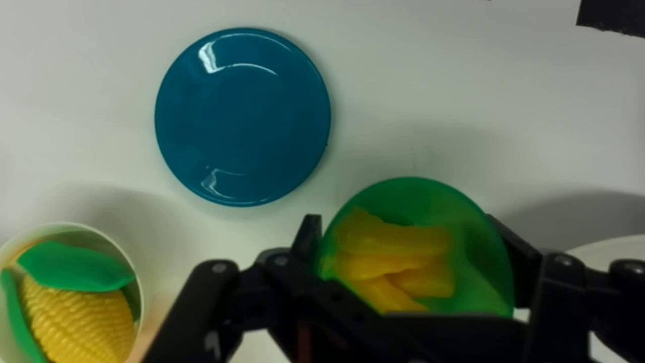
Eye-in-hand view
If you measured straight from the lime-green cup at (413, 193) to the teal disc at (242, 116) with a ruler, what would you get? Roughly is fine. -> Best guess: 4 inches.
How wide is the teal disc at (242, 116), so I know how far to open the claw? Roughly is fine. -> 4 inches or so.
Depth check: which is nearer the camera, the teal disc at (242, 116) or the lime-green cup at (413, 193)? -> the lime-green cup
